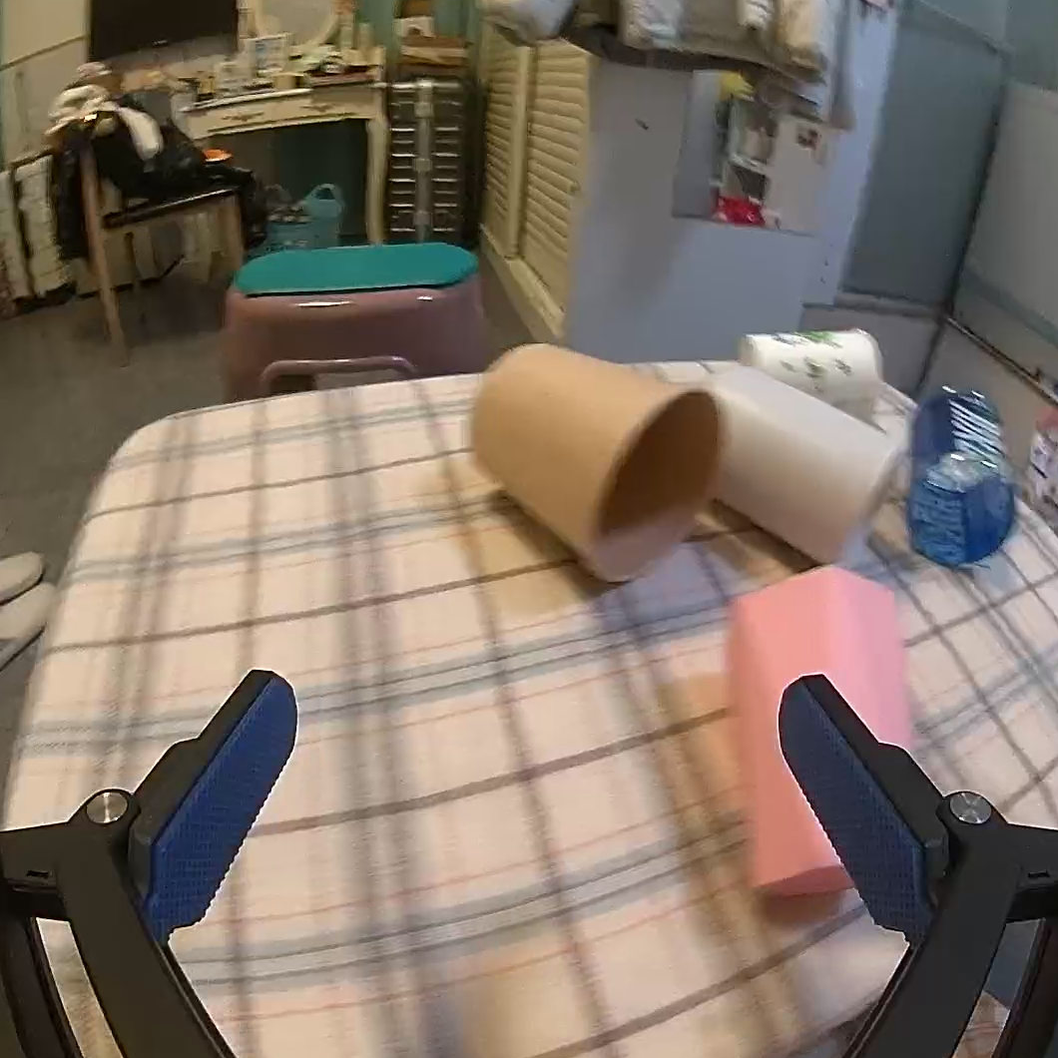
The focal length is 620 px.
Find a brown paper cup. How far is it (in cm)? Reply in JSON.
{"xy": [606, 451], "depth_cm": 21.8}
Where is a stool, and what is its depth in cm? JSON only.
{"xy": [406, 302], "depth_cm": 65.9}
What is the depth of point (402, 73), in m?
1.75
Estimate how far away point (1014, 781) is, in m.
0.18
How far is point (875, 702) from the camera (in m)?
0.15
